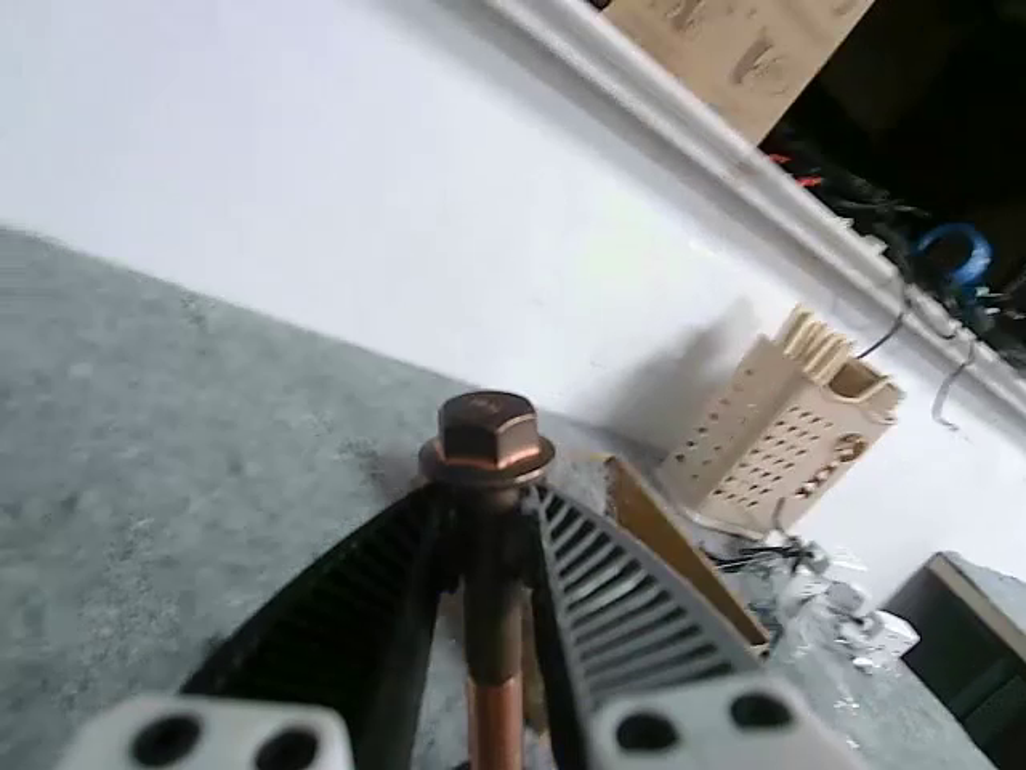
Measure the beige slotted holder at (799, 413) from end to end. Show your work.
Actual span ≈ 20.0 cm
Endpoints: (697, 520), (849, 354)
Apparent span = √((849 − 697)² + (520 − 354)²) = 225 px
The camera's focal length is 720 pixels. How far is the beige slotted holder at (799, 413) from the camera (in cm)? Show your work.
Depth = focal length × actual span / apparent span = 720 × 20.0 / 225 = 64.0 cm
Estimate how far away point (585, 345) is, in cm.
61.3
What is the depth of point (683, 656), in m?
0.086
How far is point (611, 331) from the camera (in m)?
0.617
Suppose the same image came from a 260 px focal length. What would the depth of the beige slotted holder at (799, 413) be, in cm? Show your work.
Depth = focal length × actual span / apparent span = 260 × 20.0 / 225 = 23.1 cm
